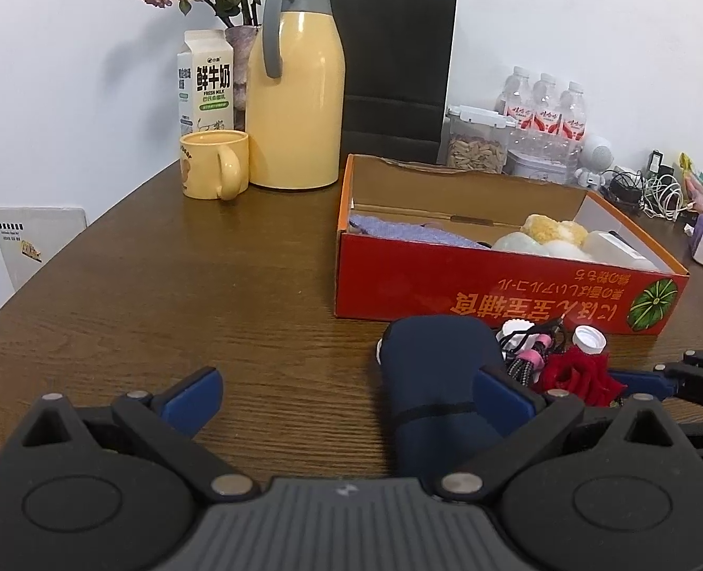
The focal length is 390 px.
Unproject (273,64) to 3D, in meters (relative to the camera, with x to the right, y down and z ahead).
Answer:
(-0.095, -0.269, 0.421)

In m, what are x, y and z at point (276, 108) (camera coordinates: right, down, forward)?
(-0.098, -0.231, 0.470)

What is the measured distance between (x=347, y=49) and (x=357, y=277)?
1.548 feet

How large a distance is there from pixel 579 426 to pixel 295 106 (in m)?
0.490

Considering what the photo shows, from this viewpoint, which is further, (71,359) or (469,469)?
(71,359)

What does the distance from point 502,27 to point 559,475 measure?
79.8cm

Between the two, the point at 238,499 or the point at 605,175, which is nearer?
the point at 238,499

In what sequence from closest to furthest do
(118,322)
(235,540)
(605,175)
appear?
(235,540)
(118,322)
(605,175)

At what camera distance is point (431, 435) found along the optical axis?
17.9cm

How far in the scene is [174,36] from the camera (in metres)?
0.617

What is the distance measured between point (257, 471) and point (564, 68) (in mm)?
848

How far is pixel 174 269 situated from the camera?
339 millimetres

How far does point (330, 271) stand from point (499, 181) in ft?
0.840

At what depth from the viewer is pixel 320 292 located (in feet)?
1.073

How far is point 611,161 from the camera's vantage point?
0.664m

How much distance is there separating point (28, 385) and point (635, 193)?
1001 millimetres

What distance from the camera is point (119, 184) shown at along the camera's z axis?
0.786m

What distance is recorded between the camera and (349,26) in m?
0.537

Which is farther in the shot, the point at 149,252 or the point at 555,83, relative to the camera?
the point at 555,83

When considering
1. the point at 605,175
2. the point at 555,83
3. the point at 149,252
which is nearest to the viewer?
the point at 149,252

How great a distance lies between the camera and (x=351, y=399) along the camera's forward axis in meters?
0.234

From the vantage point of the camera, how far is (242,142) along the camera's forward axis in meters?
0.479

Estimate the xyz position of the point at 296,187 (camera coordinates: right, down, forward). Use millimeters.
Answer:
(-76, -135, 528)
